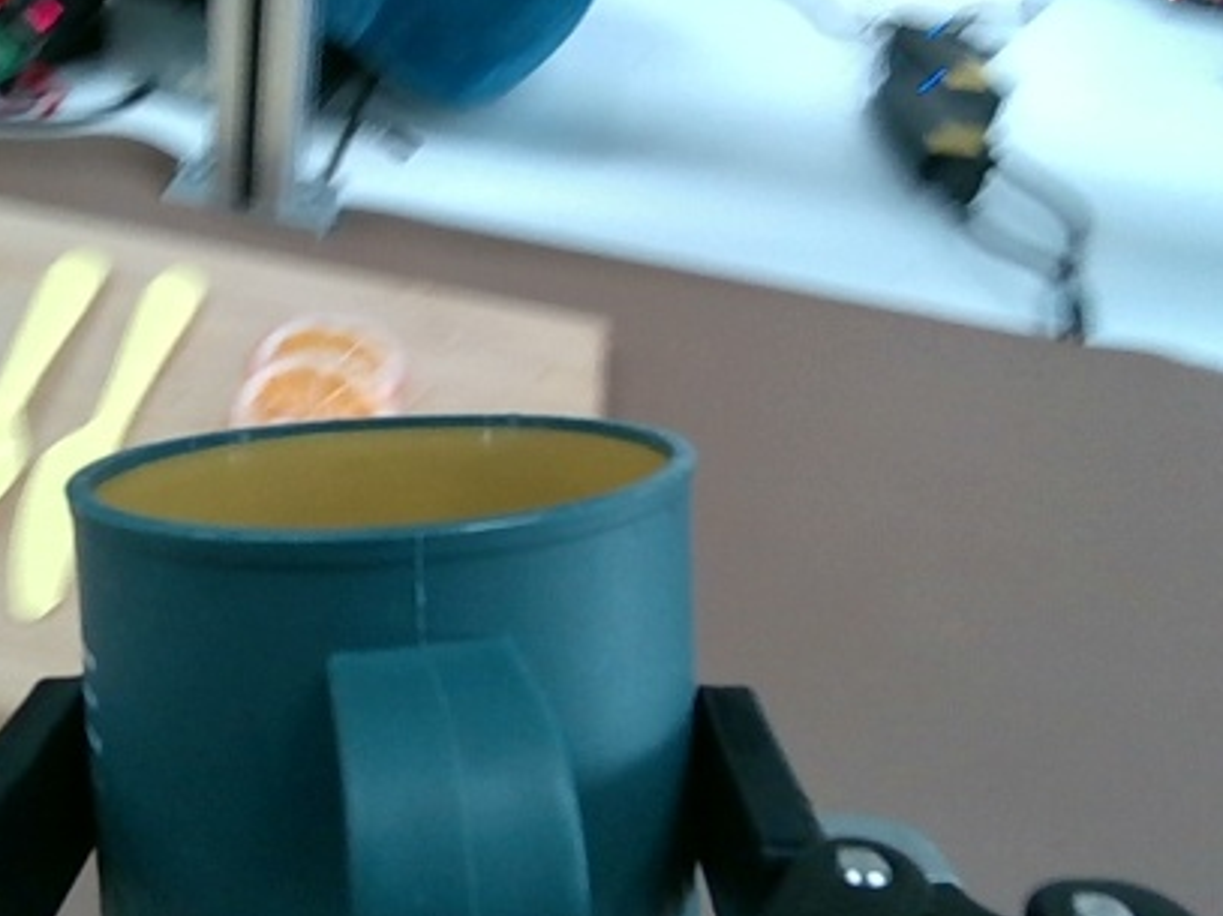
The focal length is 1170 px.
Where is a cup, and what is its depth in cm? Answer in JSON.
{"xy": [389, 644], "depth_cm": 10.7}
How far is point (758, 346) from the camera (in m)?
0.539
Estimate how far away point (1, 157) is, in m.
0.570
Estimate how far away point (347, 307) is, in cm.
49.0
